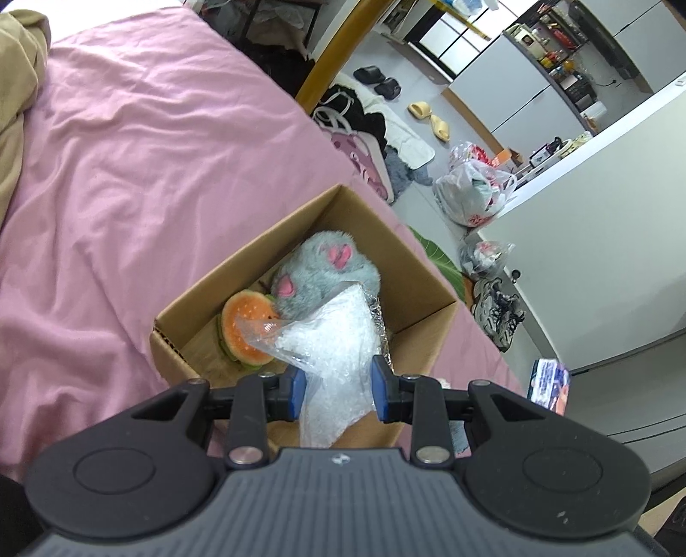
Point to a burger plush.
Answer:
[244,330]

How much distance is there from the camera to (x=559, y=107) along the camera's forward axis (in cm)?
154.8

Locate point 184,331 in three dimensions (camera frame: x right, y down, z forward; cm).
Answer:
(-10.9, 3.2, 20.4)

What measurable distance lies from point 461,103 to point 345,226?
235.0 cm

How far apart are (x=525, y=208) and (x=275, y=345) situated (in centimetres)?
128.0

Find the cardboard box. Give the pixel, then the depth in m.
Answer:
[411, 274], 0.287 m

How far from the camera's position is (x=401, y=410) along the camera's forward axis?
0.334ft

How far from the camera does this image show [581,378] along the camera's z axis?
1216 millimetres

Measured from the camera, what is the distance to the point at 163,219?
0.872ft

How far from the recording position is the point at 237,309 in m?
0.234

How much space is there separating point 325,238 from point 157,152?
0.706 ft

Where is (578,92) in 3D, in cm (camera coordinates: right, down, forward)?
(175.8, -142.5, 151.6)

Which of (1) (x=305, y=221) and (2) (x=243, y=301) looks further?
(1) (x=305, y=221)

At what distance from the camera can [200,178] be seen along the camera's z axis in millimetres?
303

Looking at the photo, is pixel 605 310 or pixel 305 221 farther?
pixel 605 310

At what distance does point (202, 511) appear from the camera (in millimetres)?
42

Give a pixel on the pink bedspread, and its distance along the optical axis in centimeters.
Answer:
[128,180], 25.9 centimeters

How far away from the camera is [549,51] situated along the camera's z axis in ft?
4.996

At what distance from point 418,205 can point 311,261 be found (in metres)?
1.121

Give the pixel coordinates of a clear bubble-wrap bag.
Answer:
(330, 342)

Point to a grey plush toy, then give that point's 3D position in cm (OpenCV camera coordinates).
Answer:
[325,269], at (-1.1, -1.3, 25.2)

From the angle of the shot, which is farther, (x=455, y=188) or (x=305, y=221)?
(x=455, y=188)
